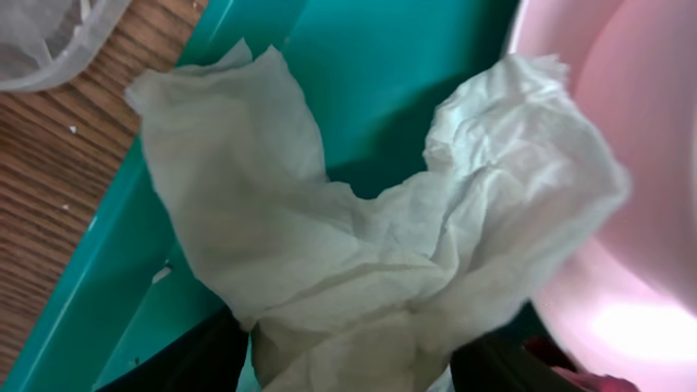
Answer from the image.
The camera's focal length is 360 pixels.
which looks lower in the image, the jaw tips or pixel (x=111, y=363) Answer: Pixel (x=111, y=363).
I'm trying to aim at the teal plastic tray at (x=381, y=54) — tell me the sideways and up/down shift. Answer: Right by 10 millimeters; up by 64 millimeters.
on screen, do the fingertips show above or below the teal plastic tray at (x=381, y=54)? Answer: Below.
